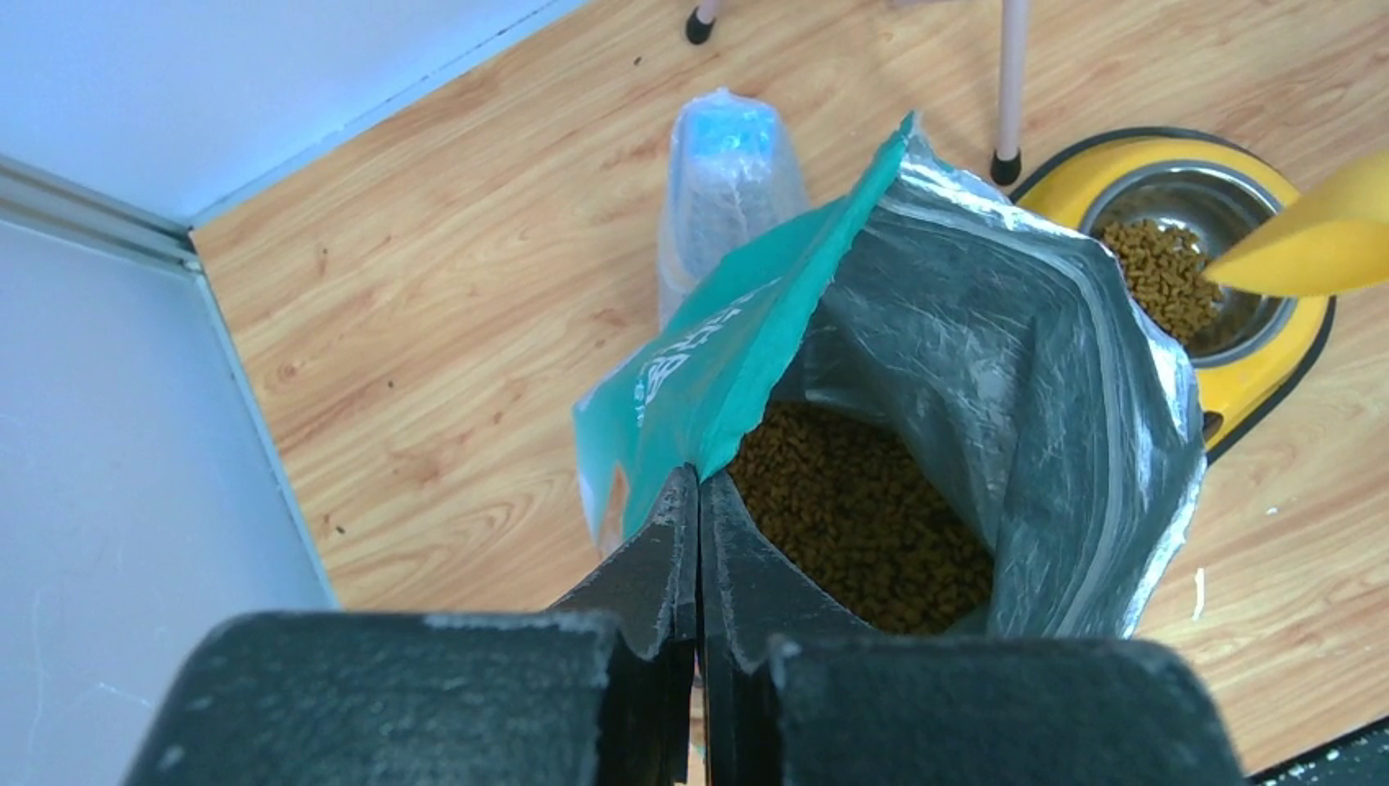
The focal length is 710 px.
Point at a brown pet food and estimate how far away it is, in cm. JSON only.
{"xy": [1173, 293], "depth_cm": 46.2}
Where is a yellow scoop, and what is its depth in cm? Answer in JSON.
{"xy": [1314, 254], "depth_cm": 30.5}
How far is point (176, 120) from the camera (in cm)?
51.3
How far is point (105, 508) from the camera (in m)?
0.45
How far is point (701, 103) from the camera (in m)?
0.32
